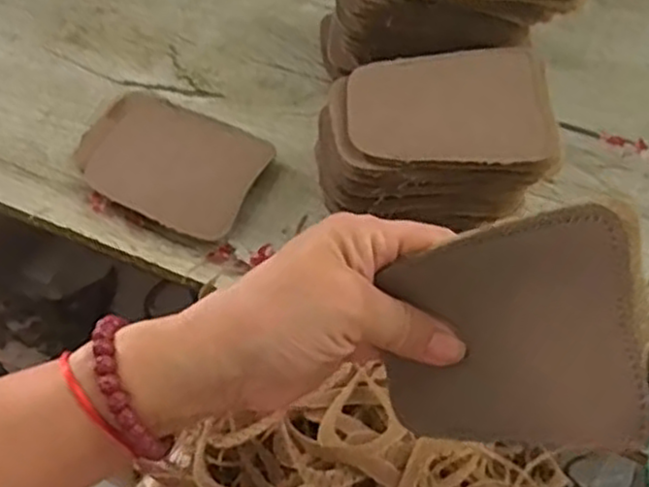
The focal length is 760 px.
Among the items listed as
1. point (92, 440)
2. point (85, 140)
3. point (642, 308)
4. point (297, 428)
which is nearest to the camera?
point (642, 308)

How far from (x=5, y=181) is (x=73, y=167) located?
0.050 m

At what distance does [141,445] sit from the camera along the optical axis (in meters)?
0.297

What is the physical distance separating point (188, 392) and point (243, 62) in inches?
14.46

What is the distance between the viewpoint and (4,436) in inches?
11.16

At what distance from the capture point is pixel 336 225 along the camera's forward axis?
314mm

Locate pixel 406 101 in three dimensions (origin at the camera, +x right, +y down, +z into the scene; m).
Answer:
(0.050, -0.086, 0.466)

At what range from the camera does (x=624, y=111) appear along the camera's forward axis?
56.9 cm

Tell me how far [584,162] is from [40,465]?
416mm

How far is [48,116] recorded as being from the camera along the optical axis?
0.574 m

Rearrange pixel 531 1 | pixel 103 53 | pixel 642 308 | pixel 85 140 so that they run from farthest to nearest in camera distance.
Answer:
1. pixel 103 53
2. pixel 85 140
3. pixel 531 1
4. pixel 642 308

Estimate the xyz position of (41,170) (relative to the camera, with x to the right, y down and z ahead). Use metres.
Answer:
(-0.201, -0.052, 0.542)

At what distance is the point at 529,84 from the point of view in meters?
0.463

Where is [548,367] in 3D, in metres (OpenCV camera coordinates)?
(0.085, 0.047, 0.292)

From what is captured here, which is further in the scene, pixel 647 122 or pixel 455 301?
pixel 647 122

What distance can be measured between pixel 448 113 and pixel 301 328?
0.218 metres

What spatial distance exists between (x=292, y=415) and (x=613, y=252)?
20.8 cm

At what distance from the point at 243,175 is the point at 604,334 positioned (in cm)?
30.0

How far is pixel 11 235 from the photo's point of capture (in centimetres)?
106.7

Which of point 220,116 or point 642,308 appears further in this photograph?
point 220,116

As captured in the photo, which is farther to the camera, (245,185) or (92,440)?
(245,185)

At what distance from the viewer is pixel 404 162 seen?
44.2 cm

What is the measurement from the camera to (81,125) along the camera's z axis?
1.849 feet
